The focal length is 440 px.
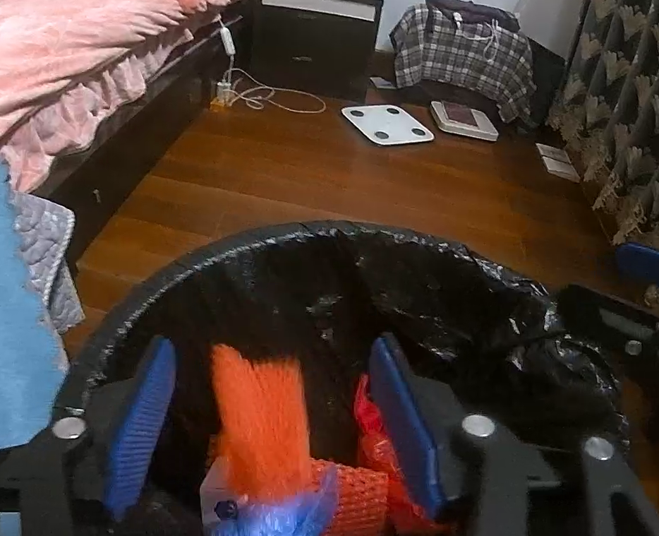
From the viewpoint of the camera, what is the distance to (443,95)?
177.2cm

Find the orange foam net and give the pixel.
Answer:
(260,409)

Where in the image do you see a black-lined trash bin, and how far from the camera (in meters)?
(344,244), 0.330 meters

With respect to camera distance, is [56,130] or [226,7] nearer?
[56,130]

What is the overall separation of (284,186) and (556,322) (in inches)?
40.71

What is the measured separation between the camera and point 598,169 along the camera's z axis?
141.5 cm

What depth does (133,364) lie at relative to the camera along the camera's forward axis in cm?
22.8

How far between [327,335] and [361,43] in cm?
152.6

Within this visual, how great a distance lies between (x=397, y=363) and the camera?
111mm

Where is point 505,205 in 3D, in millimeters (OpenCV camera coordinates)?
(601, -197, 1373)

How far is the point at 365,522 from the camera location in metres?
0.278

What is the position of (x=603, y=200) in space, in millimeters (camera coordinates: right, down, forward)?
(1003, -214, 1328)

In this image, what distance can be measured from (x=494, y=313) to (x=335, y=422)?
15.6cm

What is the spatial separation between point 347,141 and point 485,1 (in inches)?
41.59

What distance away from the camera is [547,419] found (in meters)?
0.260

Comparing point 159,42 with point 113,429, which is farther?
point 159,42

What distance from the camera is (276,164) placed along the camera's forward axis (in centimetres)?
131.3

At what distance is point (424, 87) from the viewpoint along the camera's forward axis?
5.755 ft

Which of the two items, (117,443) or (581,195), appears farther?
(581,195)
